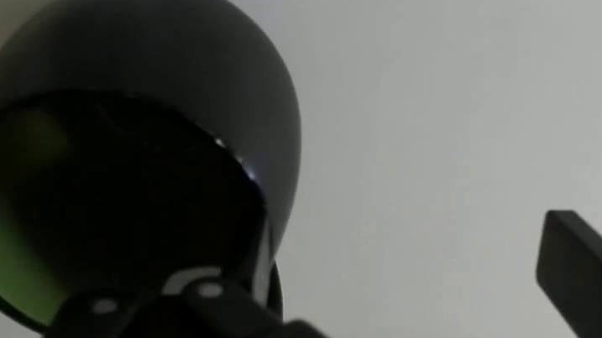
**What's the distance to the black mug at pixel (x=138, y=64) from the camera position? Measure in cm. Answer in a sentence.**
From the viewpoint of this photo, the black mug at pixel (x=138, y=64) is 14.5 cm away.

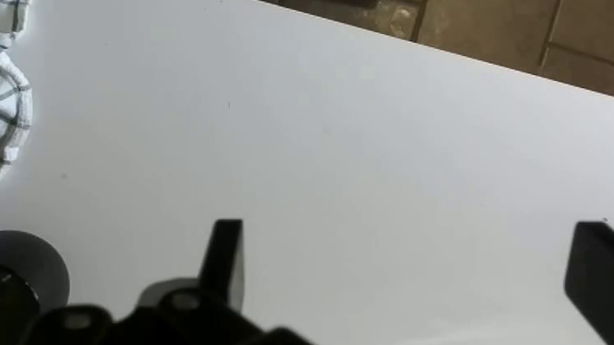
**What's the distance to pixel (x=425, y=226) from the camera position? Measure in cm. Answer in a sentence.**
From the viewpoint of this photo, pixel (x=425, y=226) is 61.8 cm away.

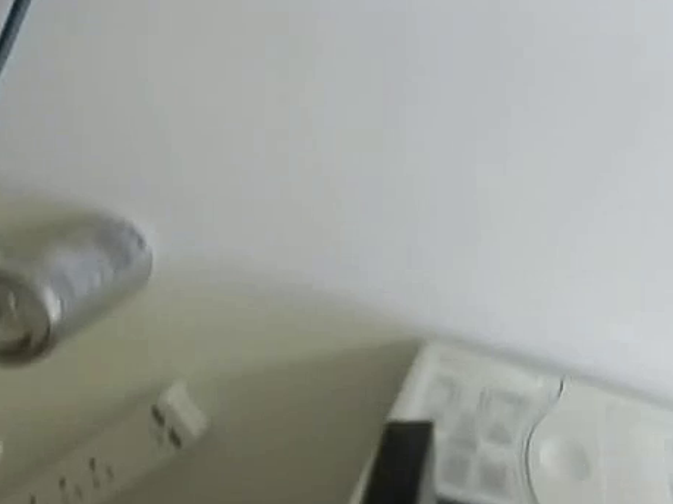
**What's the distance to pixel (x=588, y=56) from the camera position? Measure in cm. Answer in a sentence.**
From the viewpoint of this photo, pixel (x=588, y=56) is 67.9 cm away.

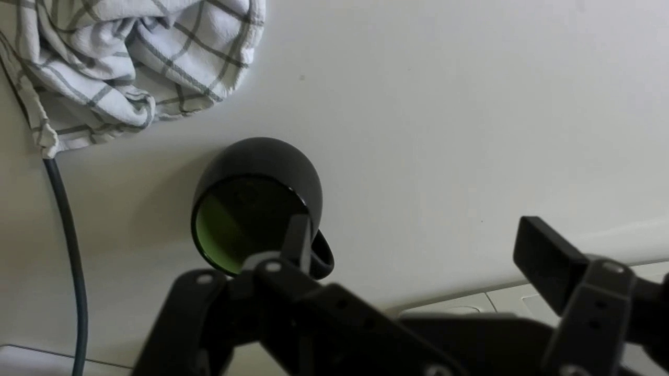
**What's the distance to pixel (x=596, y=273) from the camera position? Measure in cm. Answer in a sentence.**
From the viewpoint of this photo, pixel (x=596, y=273) is 11.1 cm away.

